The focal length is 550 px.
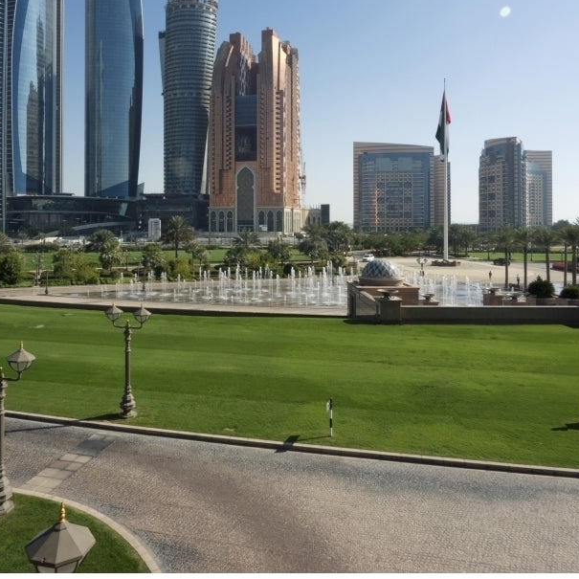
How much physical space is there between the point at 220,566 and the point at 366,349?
52.5 ft

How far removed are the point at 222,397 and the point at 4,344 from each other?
42.7 feet

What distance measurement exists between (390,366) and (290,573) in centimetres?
1331

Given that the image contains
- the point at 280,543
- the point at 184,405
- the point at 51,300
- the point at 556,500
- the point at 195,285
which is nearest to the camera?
the point at 280,543

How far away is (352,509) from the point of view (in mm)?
11219

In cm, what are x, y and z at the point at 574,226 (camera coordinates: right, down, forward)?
(3209, -739, 6493)

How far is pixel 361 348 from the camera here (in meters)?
24.8

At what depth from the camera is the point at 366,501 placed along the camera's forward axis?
11.6 meters

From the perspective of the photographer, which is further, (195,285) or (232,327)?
(195,285)

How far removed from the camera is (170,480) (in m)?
12.1

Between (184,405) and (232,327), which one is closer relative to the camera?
(184,405)

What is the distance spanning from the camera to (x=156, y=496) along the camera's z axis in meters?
11.4

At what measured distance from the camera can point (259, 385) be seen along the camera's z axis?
18853 millimetres

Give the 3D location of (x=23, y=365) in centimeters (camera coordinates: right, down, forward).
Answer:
(-521, 148, 1061)

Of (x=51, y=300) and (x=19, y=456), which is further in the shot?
(x=51, y=300)

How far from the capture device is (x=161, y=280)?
60156mm

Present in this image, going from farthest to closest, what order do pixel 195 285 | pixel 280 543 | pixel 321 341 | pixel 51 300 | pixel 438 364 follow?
pixel 195 285 > pixel 51 300 > pixel 321 341 > pixel 438 364 > pixel 280 543

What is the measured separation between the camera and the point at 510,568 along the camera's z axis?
976 centimetres

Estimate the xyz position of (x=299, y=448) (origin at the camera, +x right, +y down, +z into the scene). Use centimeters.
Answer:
(18, 377, 1396)

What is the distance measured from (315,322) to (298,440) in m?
17.1

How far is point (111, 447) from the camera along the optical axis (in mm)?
13819

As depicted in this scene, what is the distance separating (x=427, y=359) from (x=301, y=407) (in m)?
8.02

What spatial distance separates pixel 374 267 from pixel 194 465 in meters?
29.3
